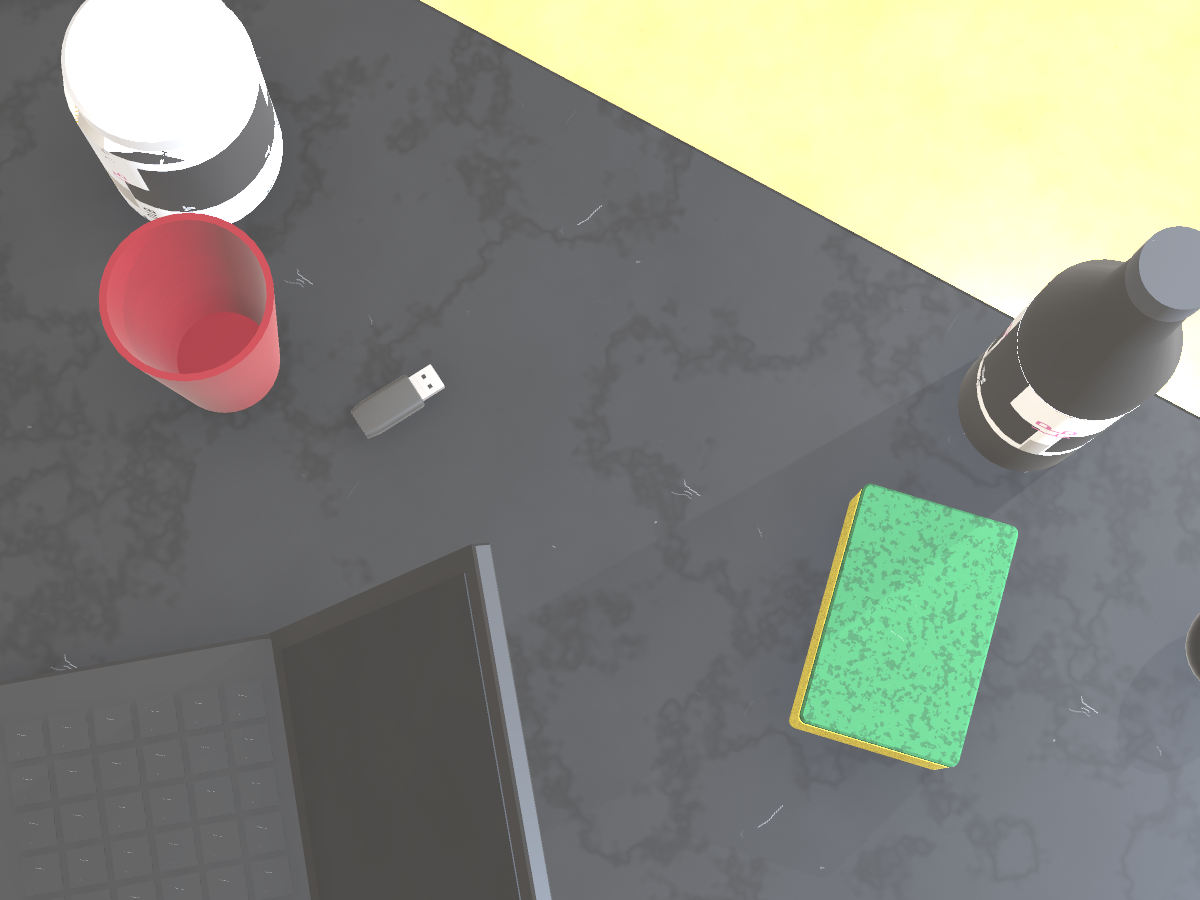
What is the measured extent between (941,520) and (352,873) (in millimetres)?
290

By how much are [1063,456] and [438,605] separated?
30.3cm

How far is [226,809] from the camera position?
879mm

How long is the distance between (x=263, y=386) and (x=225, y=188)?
88mm

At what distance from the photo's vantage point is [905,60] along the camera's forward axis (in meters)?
1.61

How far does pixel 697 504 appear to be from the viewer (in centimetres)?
92.5

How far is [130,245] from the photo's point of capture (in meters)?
0.83

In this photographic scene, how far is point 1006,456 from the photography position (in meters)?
0.91

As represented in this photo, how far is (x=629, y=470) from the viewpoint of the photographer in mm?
926

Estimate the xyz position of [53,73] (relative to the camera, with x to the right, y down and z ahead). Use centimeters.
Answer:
(-25.3, -17.4, 95.2)

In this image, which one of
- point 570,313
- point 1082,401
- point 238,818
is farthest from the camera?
point 570,313

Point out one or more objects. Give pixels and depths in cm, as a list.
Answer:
- plug (396, 401): 91.9 cm
- bottle (1082, 354): 77.7 cm

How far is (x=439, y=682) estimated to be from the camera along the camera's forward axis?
770mm

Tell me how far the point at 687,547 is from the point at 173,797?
248mm

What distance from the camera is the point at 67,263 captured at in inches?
36.82

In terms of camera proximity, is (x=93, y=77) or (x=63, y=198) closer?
(x=93, y=77)

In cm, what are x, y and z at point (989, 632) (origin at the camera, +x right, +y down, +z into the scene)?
(16.6, 7.8, 87.7)
